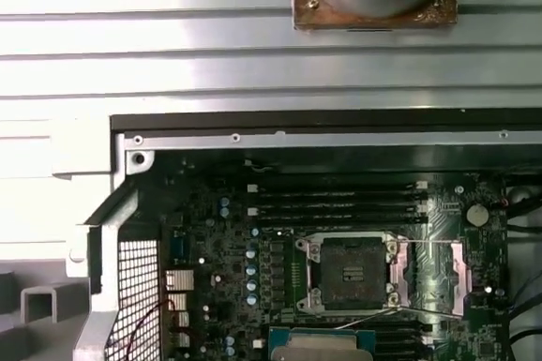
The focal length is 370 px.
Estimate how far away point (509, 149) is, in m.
0.200
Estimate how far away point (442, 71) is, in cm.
36.1
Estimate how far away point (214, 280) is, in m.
0.333
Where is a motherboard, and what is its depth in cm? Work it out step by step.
Location: (395, 255)
Edge pixels: (170, 292), (507, 295)
Size in pixels = sqrt((507 - 170)**2 + (295 - 292)**2) = 337 px
True size ~ 29.9 cm
Distance = focal length * true size / size in pixels = 370 * 29.9 / 337 = 32.8 cm
